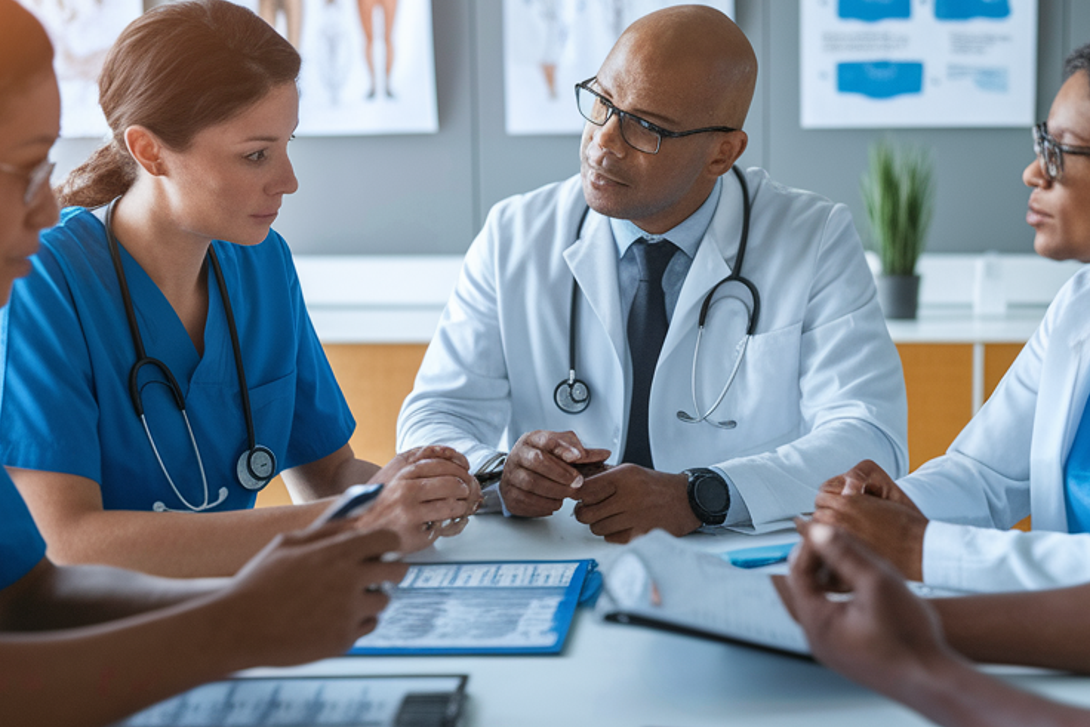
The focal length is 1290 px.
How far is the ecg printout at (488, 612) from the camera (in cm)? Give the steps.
Edges: (352, 652), (594, 564)
Actual size parallel to the image plane ≈ 28.6 cm
Apparent size = √((594 - 352)² + (652 - 564)²) = 258 px
Distance = focal length · actual size / apparent size = 1290 · 28.6 / 258 = 143.0 cm
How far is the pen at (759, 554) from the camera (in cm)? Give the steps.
Edges: (725, 557), (792, 550)
Actual size parallel to the image plane ≈ 8.5 cm
Apparent size = √((792 - 725)² + (557 - 550)²) = 67 px
Distance = focal length · actual size / apparent size = 1290 · 8.5 / 67 = 163.7 cm
